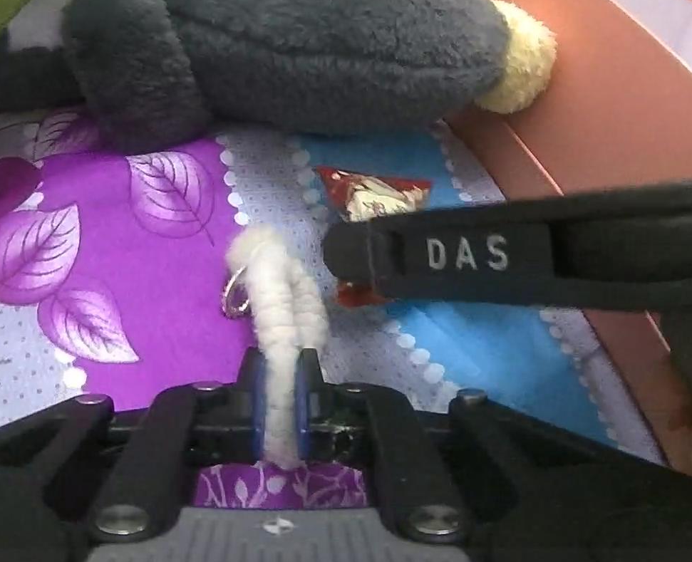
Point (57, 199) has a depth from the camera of 181 mm.
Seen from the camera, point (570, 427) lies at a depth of 203 mm.
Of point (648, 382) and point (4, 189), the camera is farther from point (648, 382).
